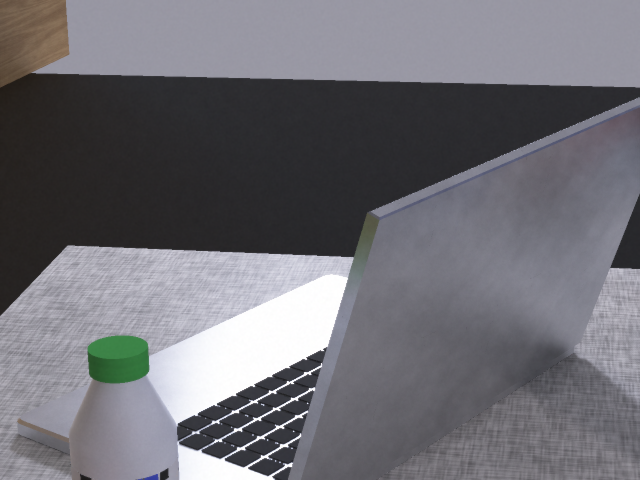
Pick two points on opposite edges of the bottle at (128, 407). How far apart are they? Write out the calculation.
Real span ≈ 4.3 cm
Endpoints: (79, 407), (166, 407)
Span in pixels = 166 − 79 = 87 px
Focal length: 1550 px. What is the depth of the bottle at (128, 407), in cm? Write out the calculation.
Depth = focal length × real span / span in pixels = 1550 × 4.3 / 87 = 76.6 cm
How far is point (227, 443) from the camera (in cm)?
97.1
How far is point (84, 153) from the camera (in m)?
4.52
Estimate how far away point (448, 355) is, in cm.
93.7
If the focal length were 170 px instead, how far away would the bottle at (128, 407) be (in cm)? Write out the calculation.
Depth = focal length × real span / span in pixels = 170 × 4.3 / 87 = 8.4 cm
